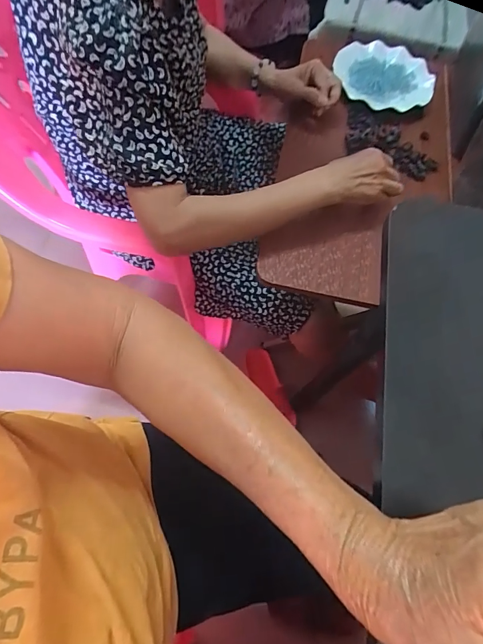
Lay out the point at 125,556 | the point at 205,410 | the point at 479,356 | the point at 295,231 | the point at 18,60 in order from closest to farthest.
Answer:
the point at 205,410
the point at 125,556
the point at 479,356
the point at 295,231
the point at 18,60

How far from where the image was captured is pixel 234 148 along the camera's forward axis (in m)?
0.80

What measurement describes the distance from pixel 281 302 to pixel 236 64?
0.46 meters

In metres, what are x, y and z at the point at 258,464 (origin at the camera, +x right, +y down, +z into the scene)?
(0.009, 0.078, 0.208)

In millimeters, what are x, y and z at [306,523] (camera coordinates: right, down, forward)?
(33, 102, 192)

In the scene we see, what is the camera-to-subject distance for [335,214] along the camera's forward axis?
54.6cm

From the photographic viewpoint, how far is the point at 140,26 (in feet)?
1.36

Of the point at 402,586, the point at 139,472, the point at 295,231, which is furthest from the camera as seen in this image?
the point at 295,231

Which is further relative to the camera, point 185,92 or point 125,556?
point 185,92

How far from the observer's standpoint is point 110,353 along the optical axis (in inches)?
9.12

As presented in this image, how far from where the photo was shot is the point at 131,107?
0.43 metres

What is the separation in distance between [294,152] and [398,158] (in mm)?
174

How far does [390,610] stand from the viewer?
0.16 meters

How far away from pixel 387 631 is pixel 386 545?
0.105 ft

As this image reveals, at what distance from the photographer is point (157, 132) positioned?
1.501 feet

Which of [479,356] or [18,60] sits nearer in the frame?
[479,356]

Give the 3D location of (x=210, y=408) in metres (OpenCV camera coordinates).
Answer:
(-0.018, 0.051, 0.222)

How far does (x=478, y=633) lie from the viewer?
0.14m

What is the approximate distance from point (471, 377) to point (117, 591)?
449mm

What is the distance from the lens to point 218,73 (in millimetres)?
717

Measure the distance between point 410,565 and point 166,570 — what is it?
21.2 centimetres

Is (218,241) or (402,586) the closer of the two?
(402,586)

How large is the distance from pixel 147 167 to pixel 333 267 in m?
0.28
